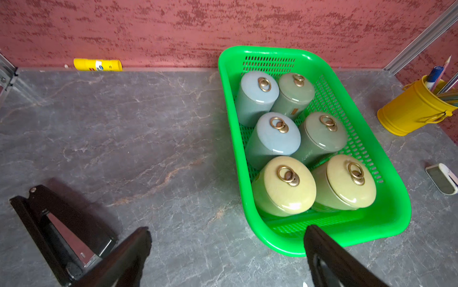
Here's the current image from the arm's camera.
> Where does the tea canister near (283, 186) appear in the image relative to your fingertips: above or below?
above
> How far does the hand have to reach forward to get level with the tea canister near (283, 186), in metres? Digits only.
0.109
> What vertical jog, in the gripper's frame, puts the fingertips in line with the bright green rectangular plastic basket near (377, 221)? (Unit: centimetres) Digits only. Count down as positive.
11.5
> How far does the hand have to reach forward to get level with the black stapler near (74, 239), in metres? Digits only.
0.076
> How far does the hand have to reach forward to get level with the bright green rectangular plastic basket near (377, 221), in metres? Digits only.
0.098
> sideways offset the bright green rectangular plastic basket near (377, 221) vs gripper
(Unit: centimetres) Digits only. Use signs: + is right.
22.2
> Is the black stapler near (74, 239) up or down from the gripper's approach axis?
down
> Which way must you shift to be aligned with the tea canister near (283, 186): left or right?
right
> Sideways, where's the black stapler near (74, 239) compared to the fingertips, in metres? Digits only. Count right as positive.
-0.207
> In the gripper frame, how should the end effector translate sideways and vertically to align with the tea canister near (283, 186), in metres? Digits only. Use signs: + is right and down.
(0.079, 0.063)
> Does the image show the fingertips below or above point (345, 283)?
above
